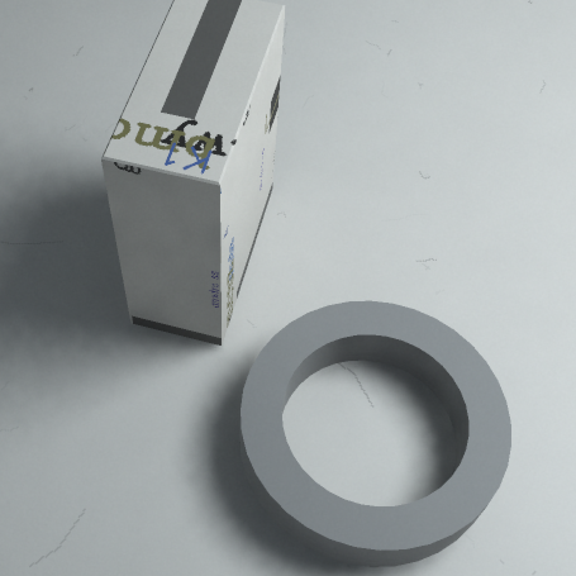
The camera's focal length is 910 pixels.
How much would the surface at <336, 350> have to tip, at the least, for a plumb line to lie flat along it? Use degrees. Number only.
0

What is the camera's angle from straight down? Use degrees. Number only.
32

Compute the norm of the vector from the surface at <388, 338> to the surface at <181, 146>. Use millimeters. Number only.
131

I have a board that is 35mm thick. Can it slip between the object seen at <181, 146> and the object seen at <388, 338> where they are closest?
nope

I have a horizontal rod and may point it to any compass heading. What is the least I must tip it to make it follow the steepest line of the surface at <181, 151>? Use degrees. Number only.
0

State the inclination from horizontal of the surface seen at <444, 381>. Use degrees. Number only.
89

